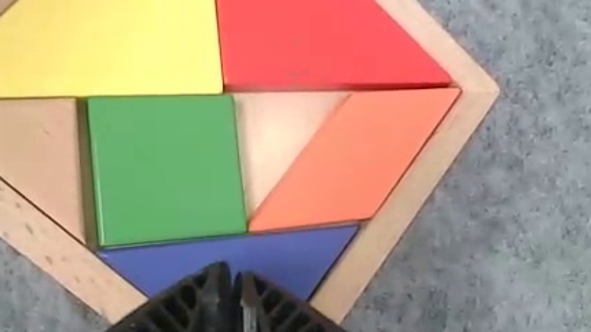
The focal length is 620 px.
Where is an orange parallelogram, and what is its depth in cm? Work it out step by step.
Pixel: (356, 151)
Endpoints: (316, 131), (394, 189)
Size in the image = sqrt((394 - 316)^2 + (189 - 131)^2) = 97 px
Real size ≈ 2.7 cm
Distance = focal length * real size / size in the image = 620 * 2.7 / 97 = 17.3 cm
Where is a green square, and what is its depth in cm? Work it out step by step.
Pixel: (164, 166)
Endpoints: (91, 173), (239, 159)
Size in the image = sqrt((239 - 91)^2 + (173 - 159)^2) = 149 px
Real size ≈ 3.6 cm
Distance = focal length * real size / size in the image = 620 * 3.6 / 149 = 15.0 cm
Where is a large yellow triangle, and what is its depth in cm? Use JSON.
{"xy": [103, 10], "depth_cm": 15.2}
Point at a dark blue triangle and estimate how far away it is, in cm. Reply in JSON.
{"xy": [241, 255], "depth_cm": 15.6}
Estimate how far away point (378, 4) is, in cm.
17.6
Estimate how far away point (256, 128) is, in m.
0.165
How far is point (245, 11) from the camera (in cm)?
16.3
